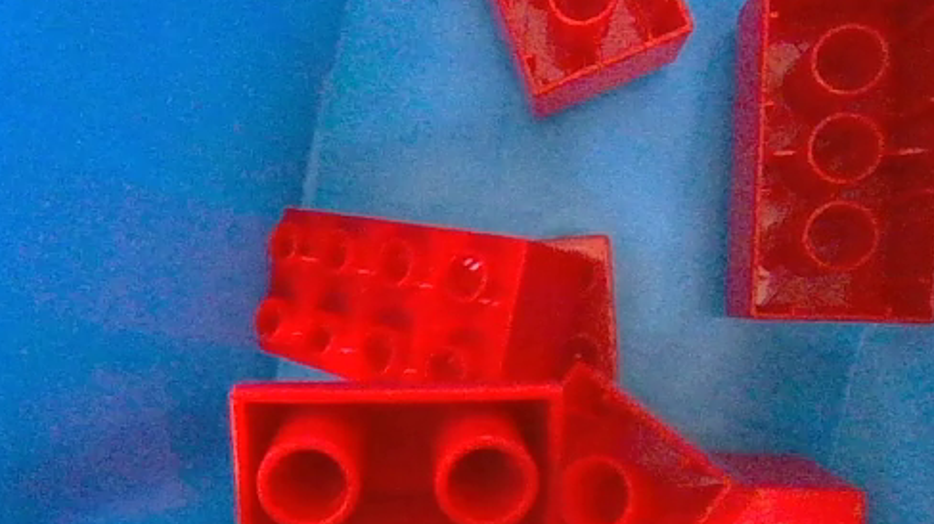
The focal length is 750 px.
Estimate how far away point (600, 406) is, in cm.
12.6
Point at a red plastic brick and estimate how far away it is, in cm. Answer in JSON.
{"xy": [843, 46], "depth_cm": 14.0}
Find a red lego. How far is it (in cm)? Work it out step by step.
Position in the image: (376, 299)
Edges: (271, 289), (614, 321)
Size in the image = sqrt((614 - 271)**2 + (321 - 289)**2) = 344 px
Actual size ~ 7.3 cm
Distance from the camera = focal length * actual size / size in the image = 750 * 7.3 / 344 = 15.9 cm
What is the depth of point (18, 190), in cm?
8.7
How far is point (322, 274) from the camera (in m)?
0.154
